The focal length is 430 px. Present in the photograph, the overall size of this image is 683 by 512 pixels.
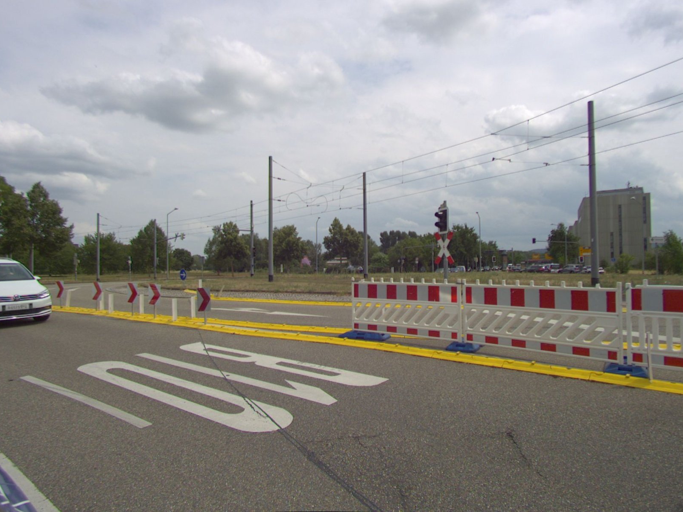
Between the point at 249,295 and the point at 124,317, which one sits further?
the point at 249,295

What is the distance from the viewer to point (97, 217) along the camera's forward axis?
53631mm

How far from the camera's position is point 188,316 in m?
9.98

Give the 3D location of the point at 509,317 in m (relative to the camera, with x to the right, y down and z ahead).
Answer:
(3.63, 1.30, 9.40)

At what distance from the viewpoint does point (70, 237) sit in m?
49.7

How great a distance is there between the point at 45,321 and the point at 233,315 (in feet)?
14.7

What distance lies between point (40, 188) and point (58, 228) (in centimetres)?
505

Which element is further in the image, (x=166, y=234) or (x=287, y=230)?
(x=287, y=230)

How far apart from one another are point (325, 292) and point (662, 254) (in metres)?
67.8

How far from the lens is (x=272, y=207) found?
29.9 metres

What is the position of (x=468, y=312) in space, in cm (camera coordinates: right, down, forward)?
(302, 130, 1035)

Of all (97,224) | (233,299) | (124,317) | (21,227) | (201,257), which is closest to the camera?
(124,317)

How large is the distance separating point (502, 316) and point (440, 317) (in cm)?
144

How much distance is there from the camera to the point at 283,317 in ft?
32.9

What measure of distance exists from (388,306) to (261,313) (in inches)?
136

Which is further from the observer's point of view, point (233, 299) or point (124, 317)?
point (233, 299)

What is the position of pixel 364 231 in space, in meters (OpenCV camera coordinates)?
(1.88, -1.94, 35.08)

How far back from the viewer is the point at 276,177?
30.3m

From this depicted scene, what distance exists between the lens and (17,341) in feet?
24.2

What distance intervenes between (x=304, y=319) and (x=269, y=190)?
21.4 m

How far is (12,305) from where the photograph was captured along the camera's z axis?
9936mm

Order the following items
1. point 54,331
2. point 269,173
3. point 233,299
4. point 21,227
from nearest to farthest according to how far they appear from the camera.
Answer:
1. point 54,331
2. point 233,299
3. point 269,173
4. point 21,227

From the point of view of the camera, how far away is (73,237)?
50143mm
